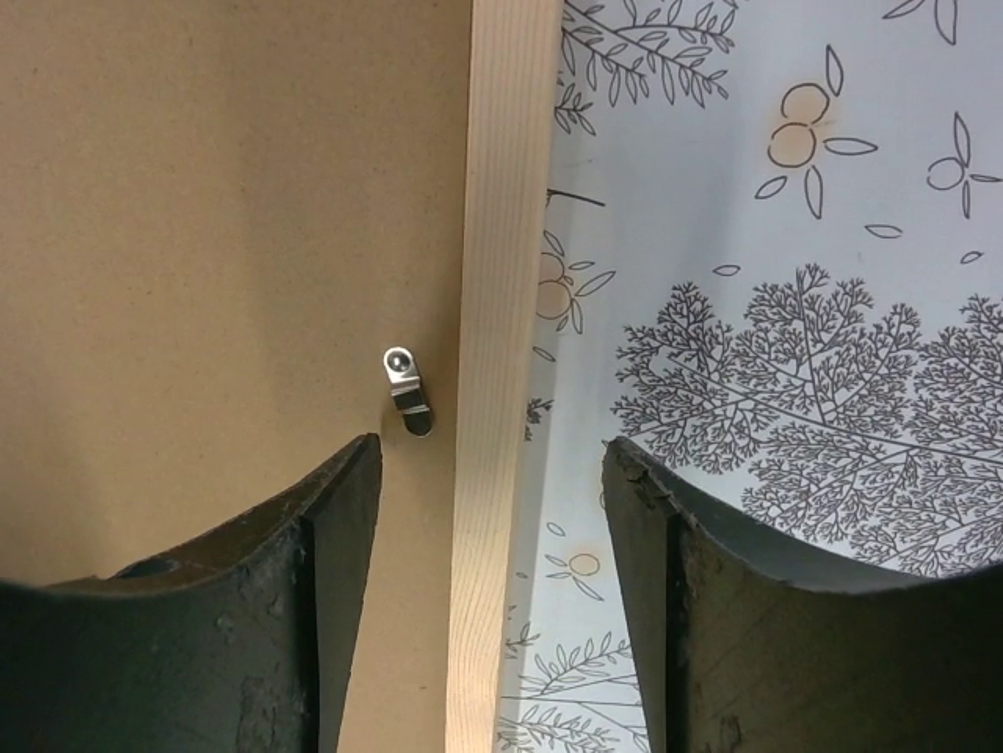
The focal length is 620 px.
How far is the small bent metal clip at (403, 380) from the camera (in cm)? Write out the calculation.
True size ≈ 2.4 cm
Edge pixels: (393, 347), (421, 435)
Size in the image = sqrt((421 - 393)^2 + (435 - 347)^2) = 92 px
Depth = focal length * true size / size in the image = 620 * 2.4 / 92 = 16.2 cm
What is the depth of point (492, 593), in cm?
17.1
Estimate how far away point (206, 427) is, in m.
0.170
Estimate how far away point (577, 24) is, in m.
0.124
